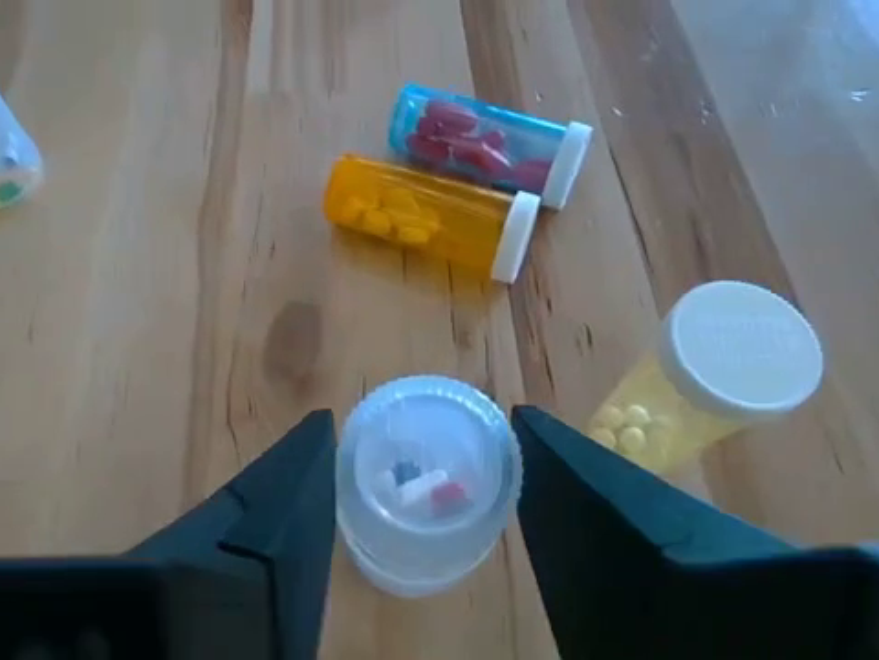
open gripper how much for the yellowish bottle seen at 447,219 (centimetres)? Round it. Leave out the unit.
2
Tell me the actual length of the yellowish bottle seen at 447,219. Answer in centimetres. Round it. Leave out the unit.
6
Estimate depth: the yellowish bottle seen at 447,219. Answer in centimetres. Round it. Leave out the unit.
17
